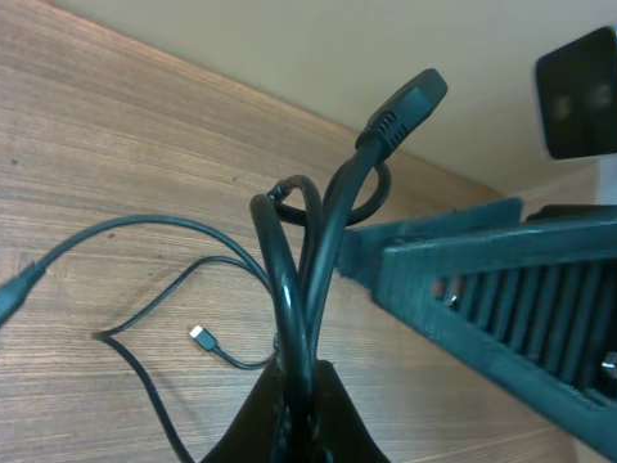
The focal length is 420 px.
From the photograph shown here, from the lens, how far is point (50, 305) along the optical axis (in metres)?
0.353

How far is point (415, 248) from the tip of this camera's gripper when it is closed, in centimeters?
4.3

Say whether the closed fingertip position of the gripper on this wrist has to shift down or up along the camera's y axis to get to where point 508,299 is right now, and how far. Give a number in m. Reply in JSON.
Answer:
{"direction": "up", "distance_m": 0.017}

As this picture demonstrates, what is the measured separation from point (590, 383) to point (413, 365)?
1.766ft

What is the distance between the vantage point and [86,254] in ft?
1.264

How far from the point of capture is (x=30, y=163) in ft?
1.249

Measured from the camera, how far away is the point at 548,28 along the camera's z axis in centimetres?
53.6

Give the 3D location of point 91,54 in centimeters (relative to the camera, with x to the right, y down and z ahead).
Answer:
(-24.0, -19.6, 45.6)

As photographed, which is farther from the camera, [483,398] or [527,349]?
[483,398]

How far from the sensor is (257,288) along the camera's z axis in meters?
0.489

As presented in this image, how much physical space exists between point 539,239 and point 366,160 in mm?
46

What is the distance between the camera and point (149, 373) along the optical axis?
38.5 cm

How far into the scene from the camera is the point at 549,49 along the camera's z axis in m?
0.570

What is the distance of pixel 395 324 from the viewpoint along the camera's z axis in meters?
0.616

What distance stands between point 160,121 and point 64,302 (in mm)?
229

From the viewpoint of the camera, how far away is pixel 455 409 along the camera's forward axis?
25.03 inches

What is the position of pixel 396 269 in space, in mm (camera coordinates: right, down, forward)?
(22, 10, 106)

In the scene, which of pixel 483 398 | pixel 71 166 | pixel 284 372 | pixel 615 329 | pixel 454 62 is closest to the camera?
pixel 284 372

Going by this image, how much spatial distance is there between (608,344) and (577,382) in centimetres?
1.2

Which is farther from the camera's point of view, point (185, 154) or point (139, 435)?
point (185, 154)

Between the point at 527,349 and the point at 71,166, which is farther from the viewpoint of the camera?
the point at 71,166

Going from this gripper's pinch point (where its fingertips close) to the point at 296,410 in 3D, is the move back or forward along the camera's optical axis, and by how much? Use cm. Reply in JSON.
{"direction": "back", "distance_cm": 2.0}

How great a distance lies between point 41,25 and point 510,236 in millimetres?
515

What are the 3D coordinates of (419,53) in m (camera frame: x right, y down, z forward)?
(0.149, -0.239, 0.560)

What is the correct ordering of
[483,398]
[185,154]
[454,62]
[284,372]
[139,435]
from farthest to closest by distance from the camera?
[483,398] > [454,62] > [185,154] > [139,435] > [284,372]

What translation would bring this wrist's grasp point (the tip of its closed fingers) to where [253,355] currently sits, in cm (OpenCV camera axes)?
(-5.8, 10.2, 36.2)
